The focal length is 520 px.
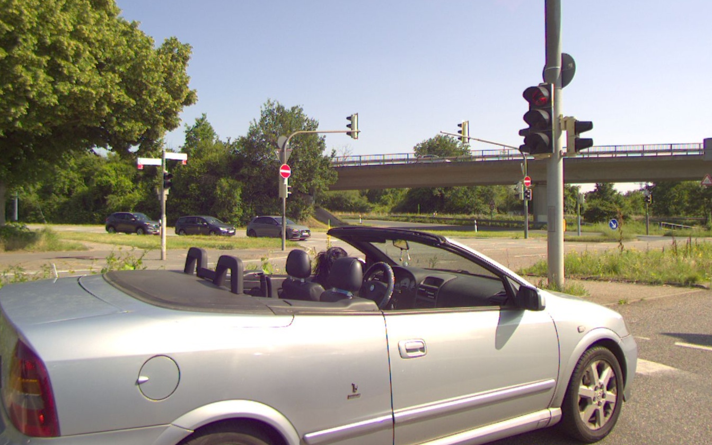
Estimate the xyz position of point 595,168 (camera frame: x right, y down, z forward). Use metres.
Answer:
(24.59, -5.46, 56.94)

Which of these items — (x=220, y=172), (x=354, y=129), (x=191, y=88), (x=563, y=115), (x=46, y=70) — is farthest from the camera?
(x=220, y=172)

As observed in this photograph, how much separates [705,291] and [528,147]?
145 inches

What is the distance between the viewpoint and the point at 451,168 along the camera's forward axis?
57.8m

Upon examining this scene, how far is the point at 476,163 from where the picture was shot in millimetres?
56088

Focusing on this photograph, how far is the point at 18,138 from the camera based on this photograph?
20.7 metres

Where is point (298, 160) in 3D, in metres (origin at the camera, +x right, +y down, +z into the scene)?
(-5.41, -5.54, 47.73)

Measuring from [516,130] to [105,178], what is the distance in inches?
2008

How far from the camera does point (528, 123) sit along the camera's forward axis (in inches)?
361

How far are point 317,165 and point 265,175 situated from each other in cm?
645

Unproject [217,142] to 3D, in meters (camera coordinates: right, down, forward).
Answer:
(-14.12, -7.83, 51.44)

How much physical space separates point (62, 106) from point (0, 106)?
187cm

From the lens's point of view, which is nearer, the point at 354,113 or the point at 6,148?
the point at 6,148

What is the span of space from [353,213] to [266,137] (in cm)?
3183

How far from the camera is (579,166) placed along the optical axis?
56.9 metres

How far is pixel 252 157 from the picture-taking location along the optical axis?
50517mm

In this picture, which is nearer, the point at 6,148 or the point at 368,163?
the point at 6,148

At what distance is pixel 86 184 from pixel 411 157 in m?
35.2

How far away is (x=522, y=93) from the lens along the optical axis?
904 centimetres

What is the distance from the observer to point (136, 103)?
18.9 meters

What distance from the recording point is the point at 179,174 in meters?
48.0

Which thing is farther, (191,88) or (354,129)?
(354,129)

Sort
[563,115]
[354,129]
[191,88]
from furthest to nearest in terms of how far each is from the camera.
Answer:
[354,129] > [191,88] > [563,115]
